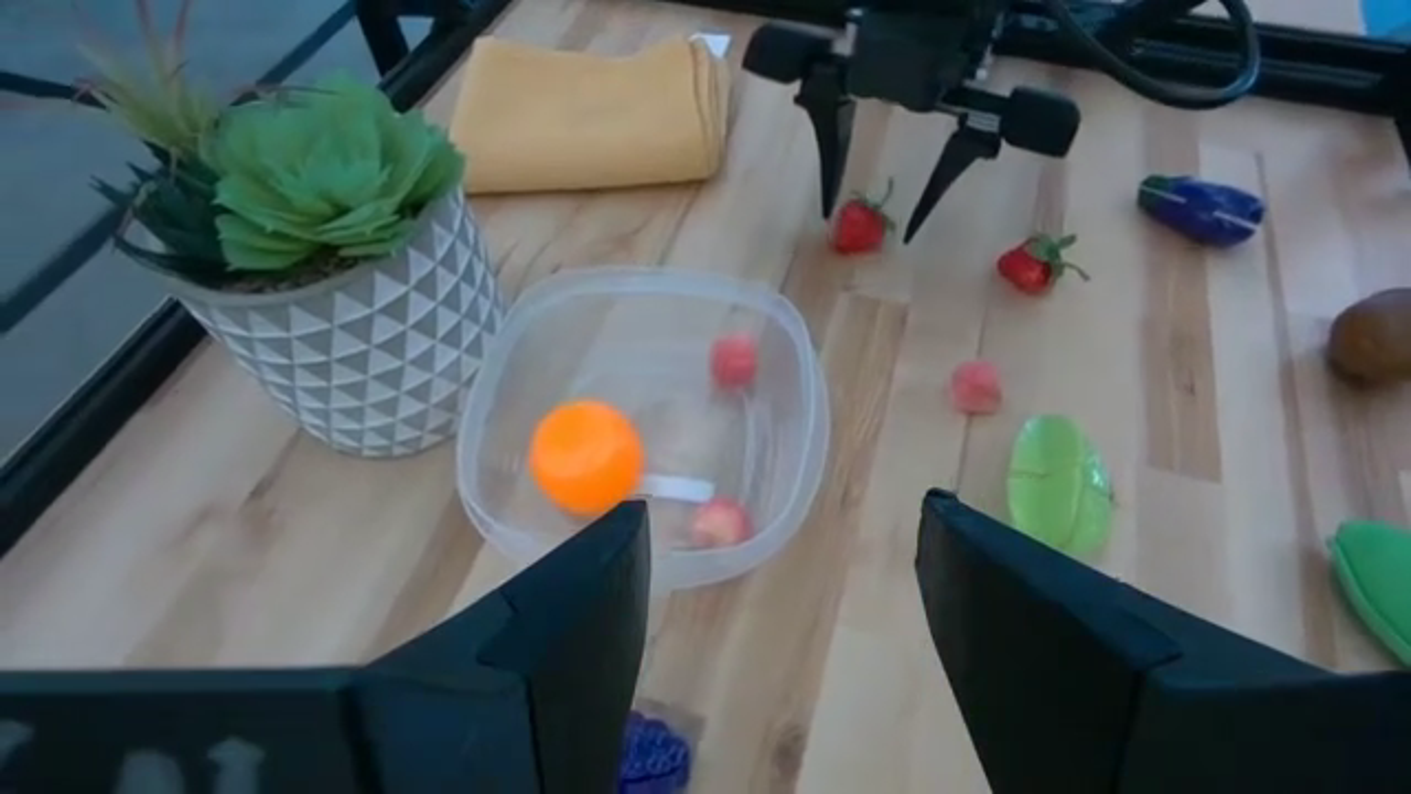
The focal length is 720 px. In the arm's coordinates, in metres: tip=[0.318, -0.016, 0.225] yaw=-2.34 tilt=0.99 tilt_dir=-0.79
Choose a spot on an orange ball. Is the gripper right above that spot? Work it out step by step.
Orange ball: at (585, 455)
Going straight down, the gripper lands at: (719, 783)
Offset right in the picture ≈ -0.063 m
Offset up in the picture ≈ 0.127 m
Picture right, in the arm's axes = (cos(yaw), sin(yaw)) = (cos(-2.34), sin(-2.34)) = (-0.696, -0.718)
Picture up, in the arm's axes = (-sin(yaw), cos(yaw)) = (0.718, -0.696)
Move = offset right * picture right + offset up * picture up = -0.063 * (-0.696, -0.718) + 0.127 * (0.718, -0.696) = (0.135, -0.043) m
New position = tip + move = (0.318, -0.016) + (0.135, -0.043) = (0.453, -0.059) m
Length of the move = sqrt(0.135^2 + (-0.043)^2) = 0.142 m
Lined up (within 0.02 m)? 0.142 >= 0.02, so no
